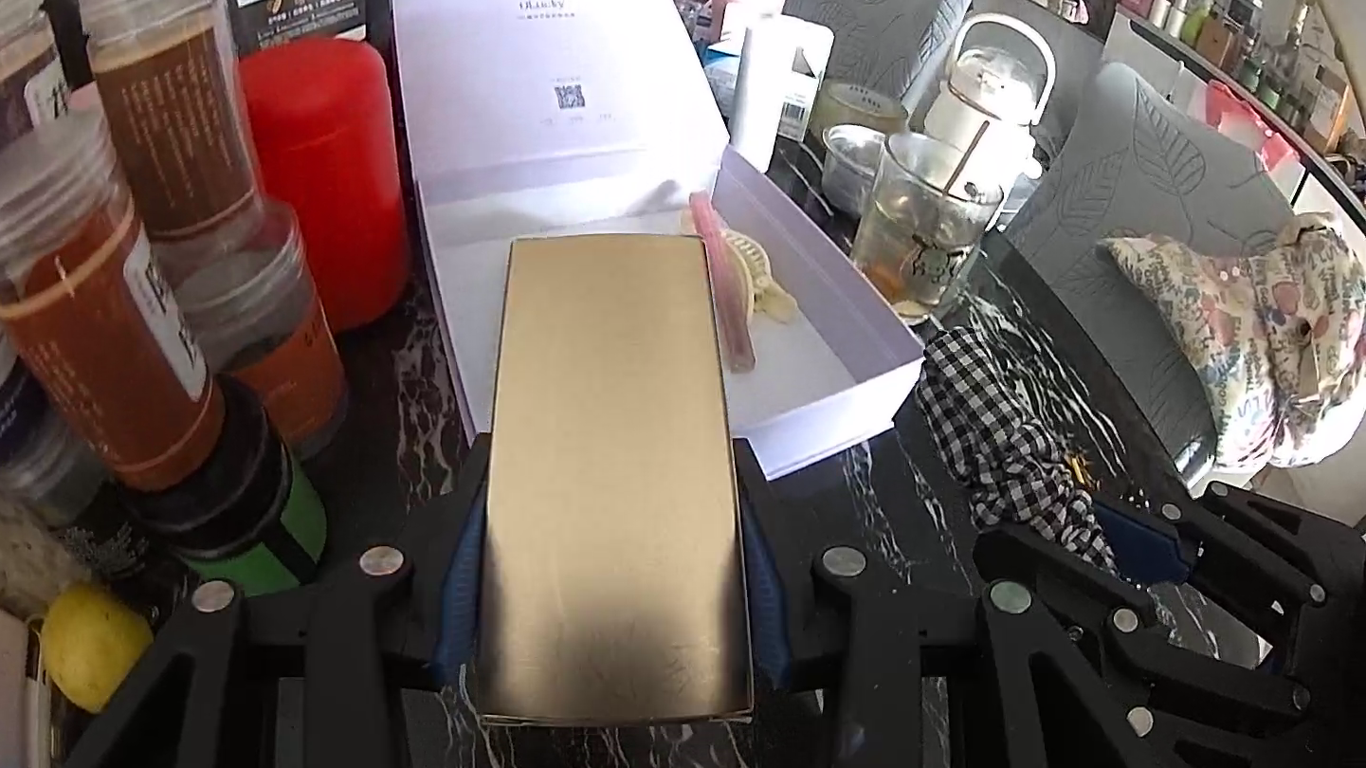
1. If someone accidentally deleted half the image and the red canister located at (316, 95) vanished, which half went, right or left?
Left
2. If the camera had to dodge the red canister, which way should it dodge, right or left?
Right
